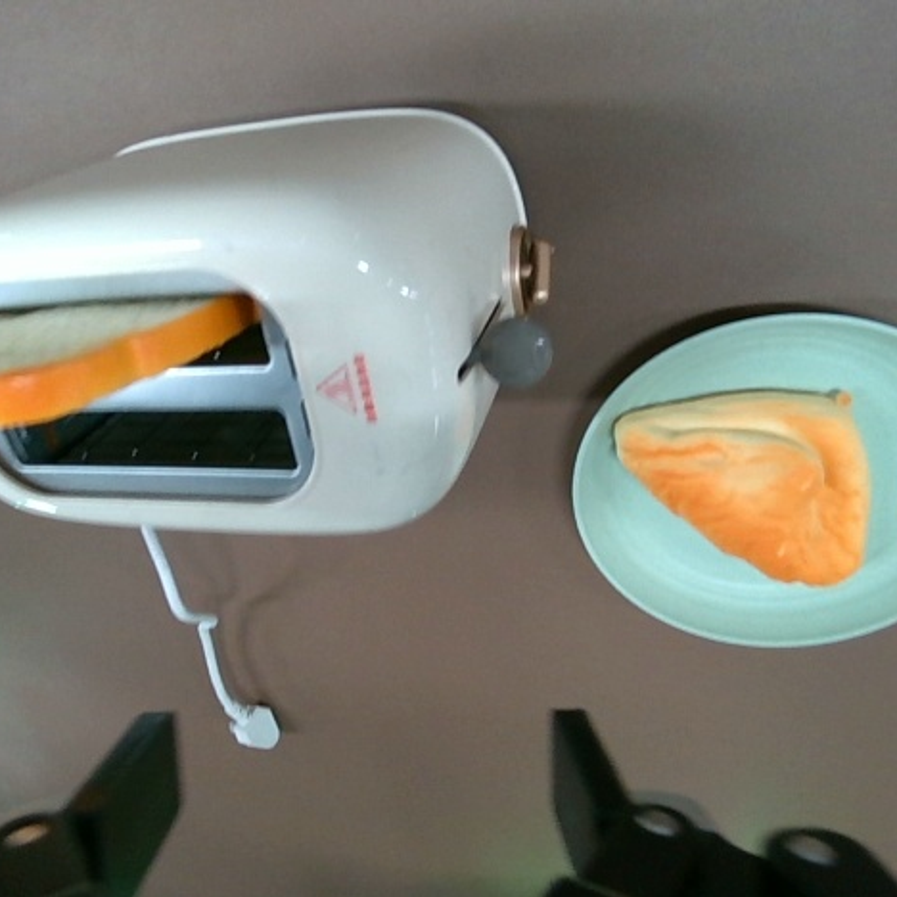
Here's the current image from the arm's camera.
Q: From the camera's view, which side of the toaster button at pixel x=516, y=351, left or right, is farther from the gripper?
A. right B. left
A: A
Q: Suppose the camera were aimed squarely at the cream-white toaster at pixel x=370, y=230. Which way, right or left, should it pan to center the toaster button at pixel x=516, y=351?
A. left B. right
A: B
